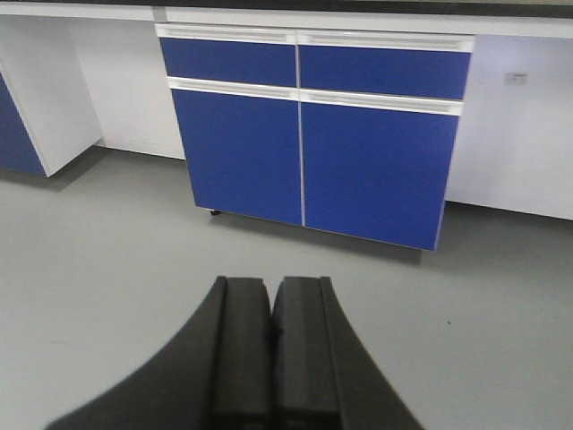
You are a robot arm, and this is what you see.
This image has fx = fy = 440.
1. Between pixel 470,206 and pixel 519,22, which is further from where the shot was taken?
pixel 470,206
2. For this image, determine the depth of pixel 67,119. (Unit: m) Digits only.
1.73
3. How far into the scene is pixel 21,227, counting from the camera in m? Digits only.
1.60
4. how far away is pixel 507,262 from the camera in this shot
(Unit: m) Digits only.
1.32
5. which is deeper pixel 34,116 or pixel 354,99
pixel 34,116
